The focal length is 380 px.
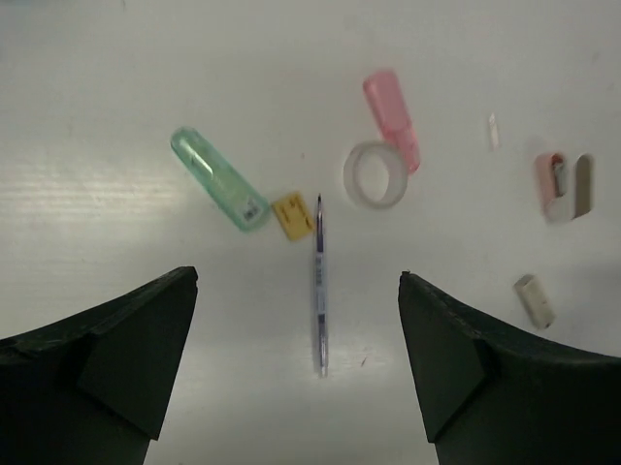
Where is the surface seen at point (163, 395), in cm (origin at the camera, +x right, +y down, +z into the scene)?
(-4.6, 5.0, 11.8)

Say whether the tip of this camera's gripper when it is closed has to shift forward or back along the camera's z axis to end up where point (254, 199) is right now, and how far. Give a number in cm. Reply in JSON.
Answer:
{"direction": "forward", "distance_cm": 12.6}

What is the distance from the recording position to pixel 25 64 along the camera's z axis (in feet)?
0.783

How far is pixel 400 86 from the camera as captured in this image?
1.044 ft

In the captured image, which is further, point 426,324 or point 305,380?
point 305,380

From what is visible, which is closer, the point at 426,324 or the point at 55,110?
the point at 426,324

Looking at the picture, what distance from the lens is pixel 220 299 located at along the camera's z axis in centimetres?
28.3

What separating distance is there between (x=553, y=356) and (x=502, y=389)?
0.010 meters

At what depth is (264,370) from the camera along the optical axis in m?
0.296

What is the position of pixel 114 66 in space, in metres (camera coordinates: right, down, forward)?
(-0.131, -0.114, 0.254)

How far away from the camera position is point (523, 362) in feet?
0.201

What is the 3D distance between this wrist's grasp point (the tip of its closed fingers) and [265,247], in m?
0.145

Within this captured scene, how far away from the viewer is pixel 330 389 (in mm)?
314

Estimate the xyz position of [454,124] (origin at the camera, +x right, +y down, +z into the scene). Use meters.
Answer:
(0.128, -0.099, 0.336)

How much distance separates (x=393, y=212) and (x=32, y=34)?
0.924ft

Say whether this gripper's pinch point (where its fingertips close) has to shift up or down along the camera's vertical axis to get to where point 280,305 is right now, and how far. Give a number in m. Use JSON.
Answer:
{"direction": "down", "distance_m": 0.038}

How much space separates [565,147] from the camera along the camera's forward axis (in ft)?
1.234

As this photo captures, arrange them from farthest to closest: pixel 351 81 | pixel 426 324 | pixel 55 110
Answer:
pixel 351 81 > pixel 55 110 > pixel 426 324

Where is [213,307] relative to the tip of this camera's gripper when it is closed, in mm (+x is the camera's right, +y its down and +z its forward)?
(-65, 36, 133)

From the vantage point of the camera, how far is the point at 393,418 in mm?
334

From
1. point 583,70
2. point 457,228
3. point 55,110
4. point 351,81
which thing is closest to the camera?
point 55,110

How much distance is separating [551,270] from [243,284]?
30.7cm

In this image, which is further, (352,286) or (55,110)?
(352,286)

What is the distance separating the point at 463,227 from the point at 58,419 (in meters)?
0.334

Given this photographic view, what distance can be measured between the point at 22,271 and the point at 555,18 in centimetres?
49.8

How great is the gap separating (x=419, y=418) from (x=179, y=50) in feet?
1.183

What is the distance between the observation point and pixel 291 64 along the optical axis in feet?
0.950
